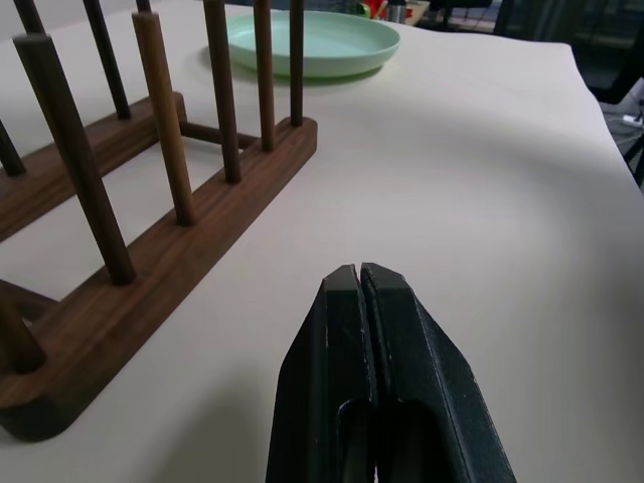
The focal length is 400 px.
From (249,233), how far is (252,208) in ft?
0.042

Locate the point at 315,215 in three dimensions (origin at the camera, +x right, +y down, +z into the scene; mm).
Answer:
(-2, -13, 207)

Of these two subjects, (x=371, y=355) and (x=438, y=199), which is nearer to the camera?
(x=371, y=355)

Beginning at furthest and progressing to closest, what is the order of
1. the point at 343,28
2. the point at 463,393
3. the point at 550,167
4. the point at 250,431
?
the point at 343,28, the point at 550,167, the point at 250,431, the point at 463,393

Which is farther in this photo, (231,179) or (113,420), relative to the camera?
(231,179)

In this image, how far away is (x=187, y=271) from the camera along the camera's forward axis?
0.518ft

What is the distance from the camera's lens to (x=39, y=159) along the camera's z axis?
0.674 feet

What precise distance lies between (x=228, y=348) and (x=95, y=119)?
227mm

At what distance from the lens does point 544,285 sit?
17.5 cm

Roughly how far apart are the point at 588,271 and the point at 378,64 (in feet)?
0.900

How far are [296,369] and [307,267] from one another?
0.363ft

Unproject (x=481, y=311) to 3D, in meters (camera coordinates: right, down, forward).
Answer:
(0.065, 0.028, 0.160)

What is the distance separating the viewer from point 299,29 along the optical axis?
0.712 ft

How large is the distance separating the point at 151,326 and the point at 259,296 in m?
0.042

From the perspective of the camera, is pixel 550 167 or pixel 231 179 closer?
pixel 231 179

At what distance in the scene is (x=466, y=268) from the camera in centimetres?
18.1

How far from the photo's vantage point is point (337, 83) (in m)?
0.365

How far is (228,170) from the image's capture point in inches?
7.49

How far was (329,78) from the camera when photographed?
37.2 centimetres

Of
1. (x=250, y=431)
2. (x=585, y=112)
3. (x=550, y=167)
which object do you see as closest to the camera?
(x=250, y=431)

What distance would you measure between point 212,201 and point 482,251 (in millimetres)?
128

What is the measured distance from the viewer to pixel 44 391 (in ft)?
0.359

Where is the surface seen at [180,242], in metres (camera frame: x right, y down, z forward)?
(-0.055, 0.000, 0.159)
